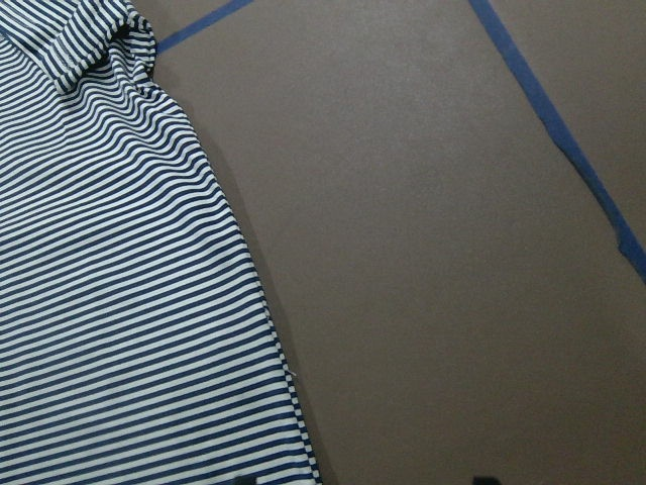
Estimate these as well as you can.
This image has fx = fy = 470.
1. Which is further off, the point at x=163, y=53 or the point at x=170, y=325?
The point at x=163, y=53
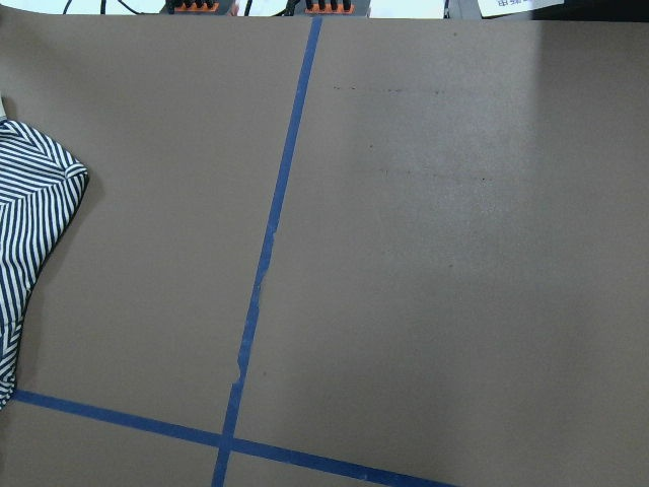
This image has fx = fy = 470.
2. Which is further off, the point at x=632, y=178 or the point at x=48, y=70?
The point at x=48, y=70
